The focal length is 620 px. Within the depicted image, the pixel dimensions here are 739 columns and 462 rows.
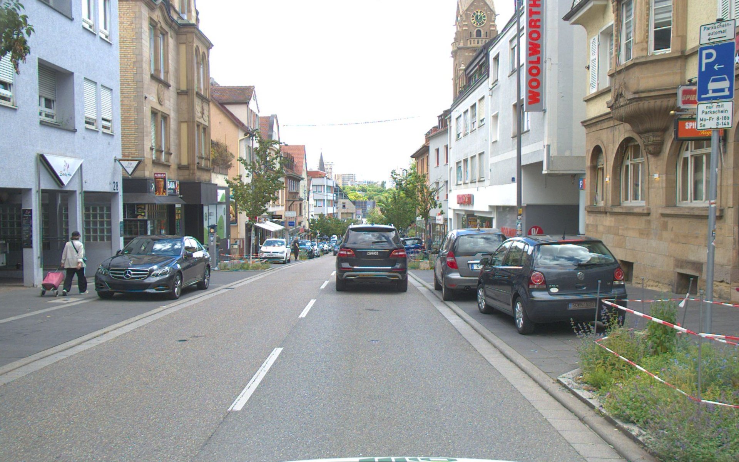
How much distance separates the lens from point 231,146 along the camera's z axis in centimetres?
4712

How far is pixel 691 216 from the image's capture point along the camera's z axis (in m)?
13.2

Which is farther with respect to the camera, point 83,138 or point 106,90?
point 106,90

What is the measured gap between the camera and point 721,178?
39.8ft

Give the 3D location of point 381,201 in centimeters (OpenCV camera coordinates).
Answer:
(45, -197, 5047)

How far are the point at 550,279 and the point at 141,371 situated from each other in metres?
5.74

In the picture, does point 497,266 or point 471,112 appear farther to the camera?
point 471,112

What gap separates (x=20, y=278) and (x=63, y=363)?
537 inches

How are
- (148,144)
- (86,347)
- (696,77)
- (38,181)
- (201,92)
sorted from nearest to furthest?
(86,347), (696,77), (38,181), (148,144), (201,92)

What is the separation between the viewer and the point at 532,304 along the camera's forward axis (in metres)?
9.25

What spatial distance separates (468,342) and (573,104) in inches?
608

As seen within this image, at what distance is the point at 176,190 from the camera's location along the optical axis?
28473mm

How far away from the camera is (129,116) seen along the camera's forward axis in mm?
24949

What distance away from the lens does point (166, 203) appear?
2611 centimetres

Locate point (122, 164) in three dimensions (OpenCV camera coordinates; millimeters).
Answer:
(-8884, -2115, 21864)

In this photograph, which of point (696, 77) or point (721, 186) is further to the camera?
point (696, 77)

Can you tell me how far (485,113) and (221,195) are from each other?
16.3m

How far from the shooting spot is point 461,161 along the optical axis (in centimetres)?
4098

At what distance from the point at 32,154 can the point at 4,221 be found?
7.70 metres

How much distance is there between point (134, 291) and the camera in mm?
14229

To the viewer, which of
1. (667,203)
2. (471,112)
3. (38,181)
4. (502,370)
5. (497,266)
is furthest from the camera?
(471,112)

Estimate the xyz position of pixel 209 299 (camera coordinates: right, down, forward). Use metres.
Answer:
(-4.11, 1.71, 15.36)

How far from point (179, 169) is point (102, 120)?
897 centimetres
